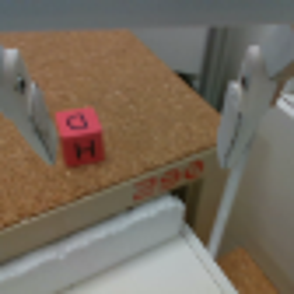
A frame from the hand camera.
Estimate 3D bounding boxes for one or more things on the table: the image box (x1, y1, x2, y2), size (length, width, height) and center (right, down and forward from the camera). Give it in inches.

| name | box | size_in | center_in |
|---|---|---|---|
| red letter cube | [56, 108, 105, 168] | [1.5, 1.4, 1.4] | [-2.4, -0.3, 13.1] |

